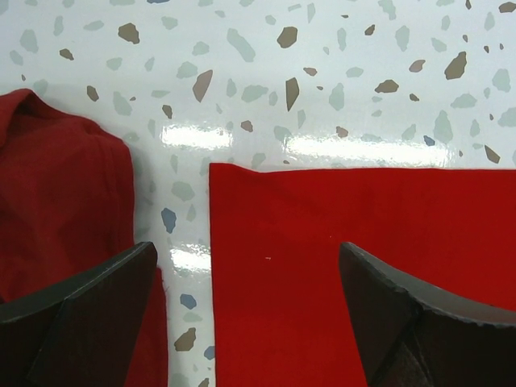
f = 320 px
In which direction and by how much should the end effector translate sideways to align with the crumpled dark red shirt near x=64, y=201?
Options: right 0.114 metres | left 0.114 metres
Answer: left 0.114 metres
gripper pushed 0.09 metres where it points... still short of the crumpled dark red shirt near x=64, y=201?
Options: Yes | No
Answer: No
